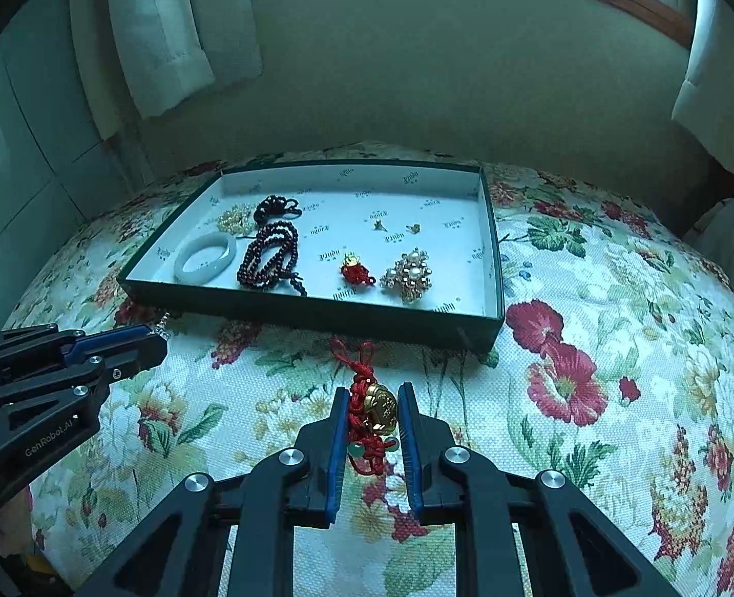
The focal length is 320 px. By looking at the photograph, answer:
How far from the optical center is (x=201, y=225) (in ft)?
1.10

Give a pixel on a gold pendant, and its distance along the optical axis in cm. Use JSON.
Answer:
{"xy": [378, 409], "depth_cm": 11.3}

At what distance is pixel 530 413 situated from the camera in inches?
6.26

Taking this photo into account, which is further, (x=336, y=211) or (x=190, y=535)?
(x=336, y=211)

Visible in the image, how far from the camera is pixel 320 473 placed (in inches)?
2.78

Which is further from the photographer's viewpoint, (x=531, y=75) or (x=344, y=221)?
(x=531, y=75)

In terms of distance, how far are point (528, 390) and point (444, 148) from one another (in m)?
0.47

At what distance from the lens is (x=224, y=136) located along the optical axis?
0.55 m

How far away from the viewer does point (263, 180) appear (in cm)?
36.4

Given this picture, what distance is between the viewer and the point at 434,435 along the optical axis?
84 mm

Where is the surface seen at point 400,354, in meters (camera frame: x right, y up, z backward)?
(0.021, -0.036, -0.196)

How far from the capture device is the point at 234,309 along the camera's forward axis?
21.6cm

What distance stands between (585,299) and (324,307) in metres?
0.21

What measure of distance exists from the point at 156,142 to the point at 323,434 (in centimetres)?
84.8

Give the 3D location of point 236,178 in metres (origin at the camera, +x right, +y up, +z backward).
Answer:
(-0.171, 0.160, -0.369)

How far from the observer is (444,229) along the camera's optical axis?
281 mm

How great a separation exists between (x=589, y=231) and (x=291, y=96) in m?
0.53

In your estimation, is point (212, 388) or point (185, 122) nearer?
point (212, 388)
